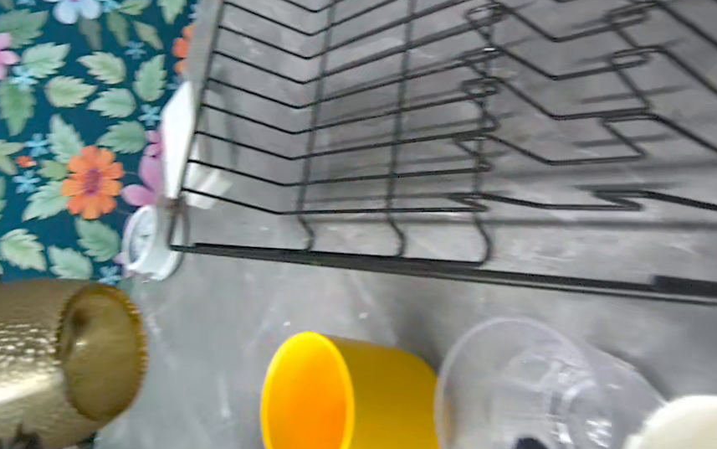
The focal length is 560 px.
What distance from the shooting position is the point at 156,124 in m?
0.893

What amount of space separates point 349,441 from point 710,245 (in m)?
0.207

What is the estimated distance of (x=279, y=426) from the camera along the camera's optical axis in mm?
382

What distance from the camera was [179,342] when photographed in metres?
0.665

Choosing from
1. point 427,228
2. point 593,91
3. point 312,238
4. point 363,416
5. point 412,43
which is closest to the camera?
point 363,416

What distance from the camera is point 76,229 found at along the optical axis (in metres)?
0.809

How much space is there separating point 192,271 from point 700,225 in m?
0.518

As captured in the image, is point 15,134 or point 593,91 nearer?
point 593,91

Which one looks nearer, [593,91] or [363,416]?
[363,416]

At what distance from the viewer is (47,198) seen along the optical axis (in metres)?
0.777

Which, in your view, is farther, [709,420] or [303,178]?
[303,178]

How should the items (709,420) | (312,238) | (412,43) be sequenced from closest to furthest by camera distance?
(709,420) → (412,43) → (312,238)

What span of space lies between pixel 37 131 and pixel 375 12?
0.545 metres

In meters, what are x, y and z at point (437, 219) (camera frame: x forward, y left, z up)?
(0.437, -0.056, 0.006)

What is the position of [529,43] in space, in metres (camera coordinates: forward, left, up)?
(0.409, -0.117, 0.122)

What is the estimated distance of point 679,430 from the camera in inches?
8.40

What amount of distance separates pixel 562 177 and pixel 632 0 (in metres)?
0.110

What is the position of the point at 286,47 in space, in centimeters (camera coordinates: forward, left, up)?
(63.2, 8.4, 19.5)

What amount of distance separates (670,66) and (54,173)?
0.767 m

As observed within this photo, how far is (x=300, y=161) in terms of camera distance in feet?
1.864

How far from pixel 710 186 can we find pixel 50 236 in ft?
2.574

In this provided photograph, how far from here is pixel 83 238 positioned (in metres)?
0.817

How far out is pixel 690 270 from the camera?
32.0 cm
